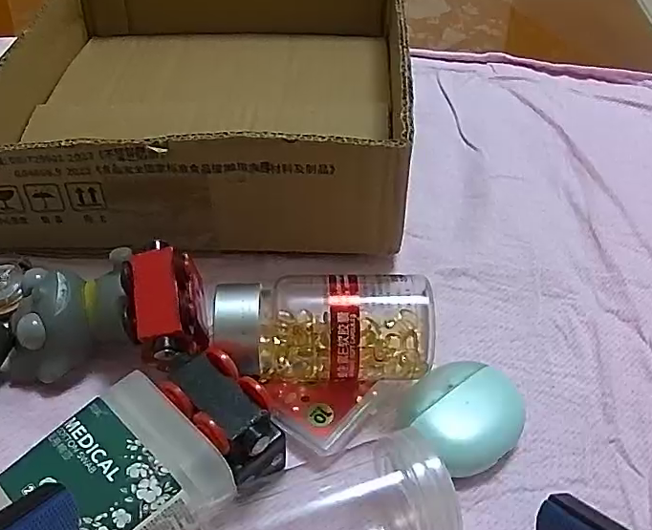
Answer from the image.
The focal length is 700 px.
The camera sees the empty cardboard box @ 182,197 at a depth of 0.35 m.
The mint egg-shaped case @ 468,418 appears at a camera distance of 0.30 m.
The extra depth of the spot at 147,101 over the spot at 261,512 is 0.19 m.
The image puts the red toy train @ 167,302 at a depth of 0.29 m.
